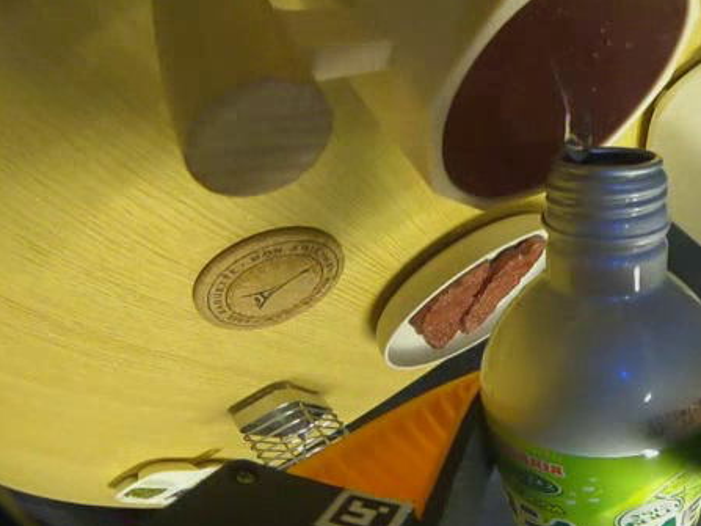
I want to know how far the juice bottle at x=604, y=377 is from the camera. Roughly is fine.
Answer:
4 inches
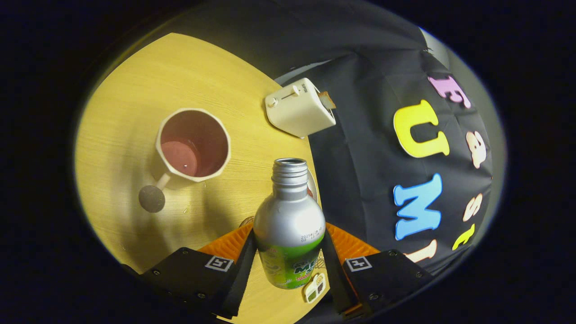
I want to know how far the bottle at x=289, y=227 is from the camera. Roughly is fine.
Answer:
4 inches
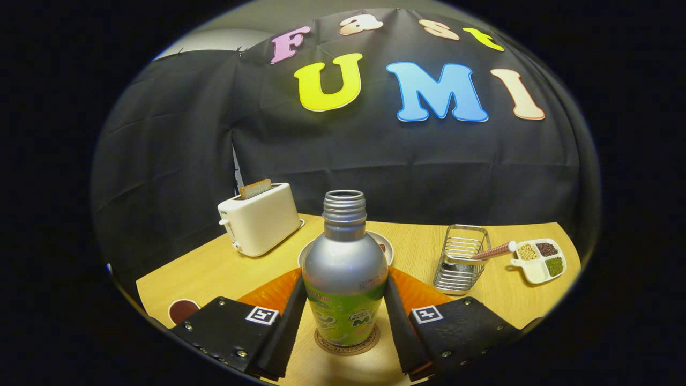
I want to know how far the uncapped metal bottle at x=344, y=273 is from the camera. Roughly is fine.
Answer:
4 inches
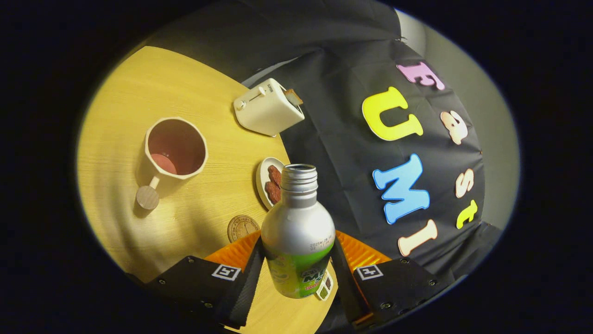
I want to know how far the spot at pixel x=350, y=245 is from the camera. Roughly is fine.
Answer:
4 inches
